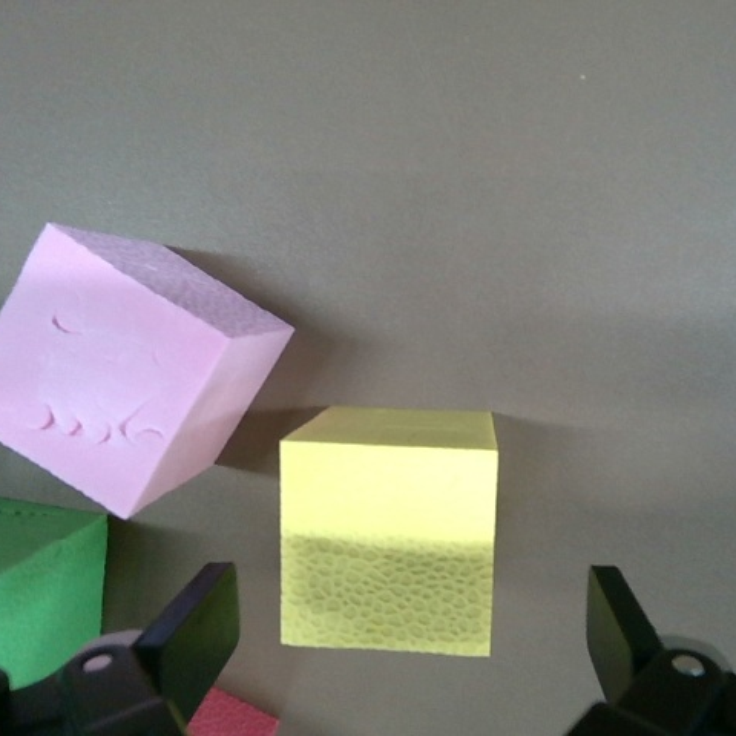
whats the distance to the yellow cube from the gripper fingers
I need it in mm.
Answer: 20mm
